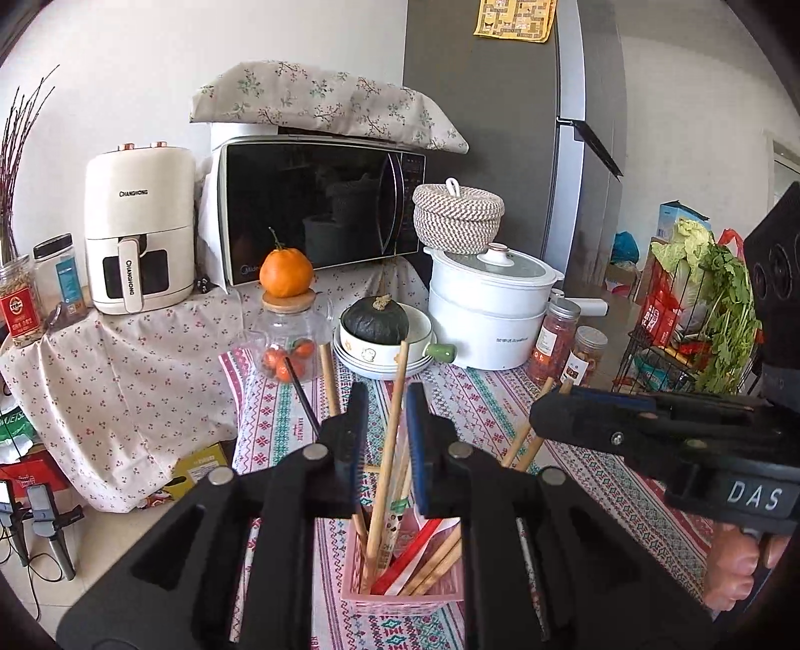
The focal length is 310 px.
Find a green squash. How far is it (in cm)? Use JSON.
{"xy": [376, 319], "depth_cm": 46.1}
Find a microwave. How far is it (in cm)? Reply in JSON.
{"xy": [334, 199], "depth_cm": 55.3}
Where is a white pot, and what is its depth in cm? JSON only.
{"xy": [490, 341], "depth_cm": 47.8}
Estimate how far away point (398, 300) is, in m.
0.803
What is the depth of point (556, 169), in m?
0.578
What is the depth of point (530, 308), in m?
0.454
